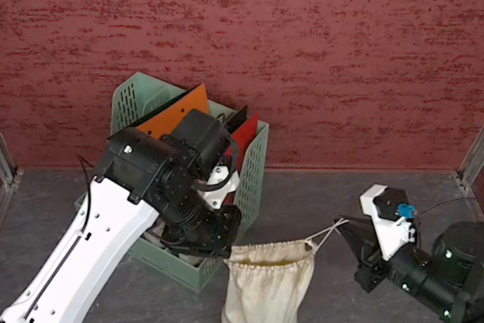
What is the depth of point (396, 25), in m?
0.96
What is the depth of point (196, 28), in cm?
96.5
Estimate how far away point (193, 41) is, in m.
0.98
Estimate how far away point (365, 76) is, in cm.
105.2
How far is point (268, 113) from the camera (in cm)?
113.2
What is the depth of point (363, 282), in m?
0.64
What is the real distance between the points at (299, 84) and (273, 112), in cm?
9.5
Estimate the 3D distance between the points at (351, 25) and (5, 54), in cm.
71.6
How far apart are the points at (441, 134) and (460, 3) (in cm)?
34.9
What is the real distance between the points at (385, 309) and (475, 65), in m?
0.56
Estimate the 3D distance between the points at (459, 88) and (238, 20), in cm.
52.6
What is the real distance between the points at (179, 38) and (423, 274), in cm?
66.8
